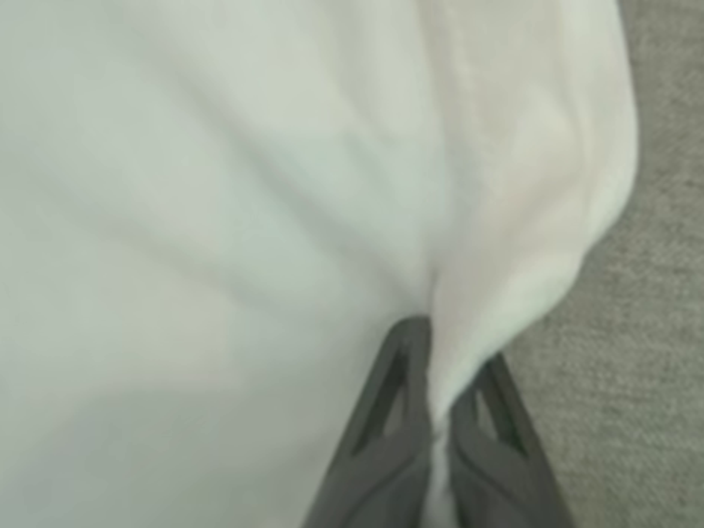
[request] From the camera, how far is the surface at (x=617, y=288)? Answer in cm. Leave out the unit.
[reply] 8.6
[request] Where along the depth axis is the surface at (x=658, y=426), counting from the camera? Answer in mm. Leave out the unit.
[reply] 87
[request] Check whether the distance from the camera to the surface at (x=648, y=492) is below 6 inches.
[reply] Yes
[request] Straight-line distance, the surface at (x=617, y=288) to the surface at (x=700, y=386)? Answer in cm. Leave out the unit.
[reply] 1.6
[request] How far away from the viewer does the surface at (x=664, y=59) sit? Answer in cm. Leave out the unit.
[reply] 8.4
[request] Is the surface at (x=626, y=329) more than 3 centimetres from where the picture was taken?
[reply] Yes
